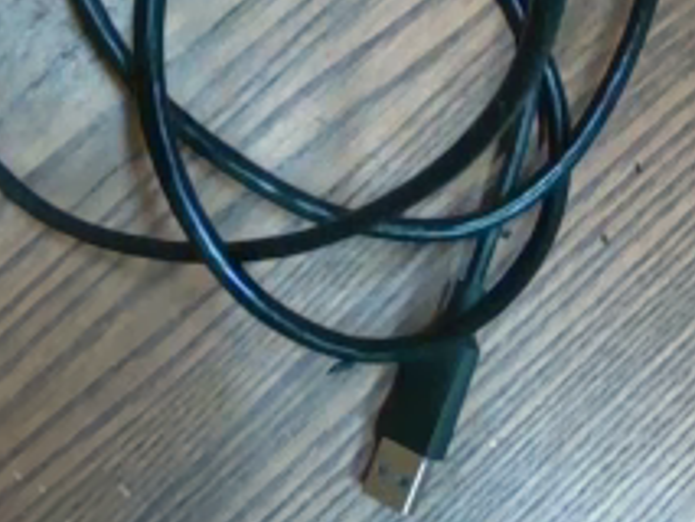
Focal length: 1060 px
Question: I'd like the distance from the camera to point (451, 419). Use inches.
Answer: Depth: 8.8in.

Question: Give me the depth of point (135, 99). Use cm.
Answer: Approximately 21.0cm.

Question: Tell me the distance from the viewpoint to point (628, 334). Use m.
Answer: The camera is 0.242m from point (628, 334).

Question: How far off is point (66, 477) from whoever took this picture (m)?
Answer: Approximately 0.216m.

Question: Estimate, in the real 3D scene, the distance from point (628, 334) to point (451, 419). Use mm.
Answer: Just about 48mm.

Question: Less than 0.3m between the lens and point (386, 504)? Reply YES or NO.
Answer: YES

